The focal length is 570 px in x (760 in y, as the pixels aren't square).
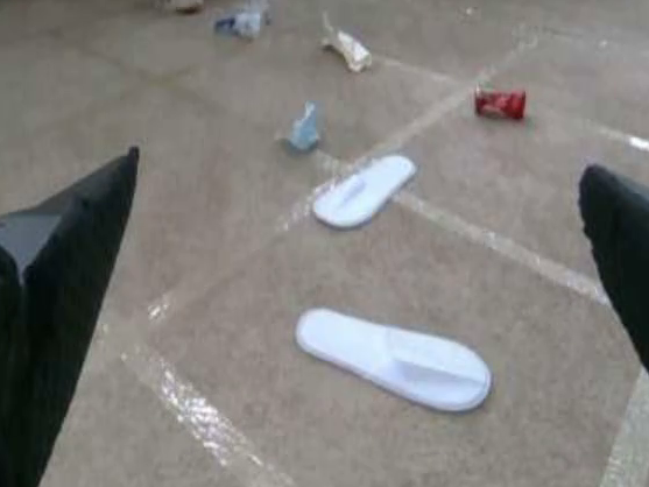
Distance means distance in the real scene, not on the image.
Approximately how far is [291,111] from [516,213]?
1.955 ft

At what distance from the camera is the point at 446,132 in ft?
4.41

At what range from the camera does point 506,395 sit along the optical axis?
0.78 meters

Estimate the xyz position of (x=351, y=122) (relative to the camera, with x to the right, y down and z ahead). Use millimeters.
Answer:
(68, -222, 1383)

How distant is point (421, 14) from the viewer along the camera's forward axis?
205.5 centimetres

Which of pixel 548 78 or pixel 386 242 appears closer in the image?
pixel 386 242

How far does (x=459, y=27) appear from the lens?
1.94 metres

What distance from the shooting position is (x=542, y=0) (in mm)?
2199

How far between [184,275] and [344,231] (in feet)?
0.96

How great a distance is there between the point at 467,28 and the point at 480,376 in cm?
137.5

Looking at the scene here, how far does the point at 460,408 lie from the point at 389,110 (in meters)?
0.81

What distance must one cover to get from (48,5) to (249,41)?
2.909ft

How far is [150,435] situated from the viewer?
726 millimetres

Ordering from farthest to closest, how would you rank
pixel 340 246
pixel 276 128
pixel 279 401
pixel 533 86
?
pixel 533 86 > pixel 276 128 > pixel 340 246 > pixel 279 401

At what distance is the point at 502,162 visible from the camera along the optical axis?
1.24m

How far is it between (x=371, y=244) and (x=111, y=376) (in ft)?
1.51

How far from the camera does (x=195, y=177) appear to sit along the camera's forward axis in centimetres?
118.6

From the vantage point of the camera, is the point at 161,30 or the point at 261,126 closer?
the point at 261,126

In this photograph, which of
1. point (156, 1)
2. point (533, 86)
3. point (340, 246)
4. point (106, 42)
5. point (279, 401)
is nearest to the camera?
point (279, 401)

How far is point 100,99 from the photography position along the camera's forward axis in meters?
1.48

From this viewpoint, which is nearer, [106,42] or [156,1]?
[106,42]

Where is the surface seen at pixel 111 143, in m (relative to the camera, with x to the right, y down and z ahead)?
(-0.488, -0.173, 1.293)

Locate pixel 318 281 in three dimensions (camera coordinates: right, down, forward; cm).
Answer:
(-0.8, 4.5, 94.2)
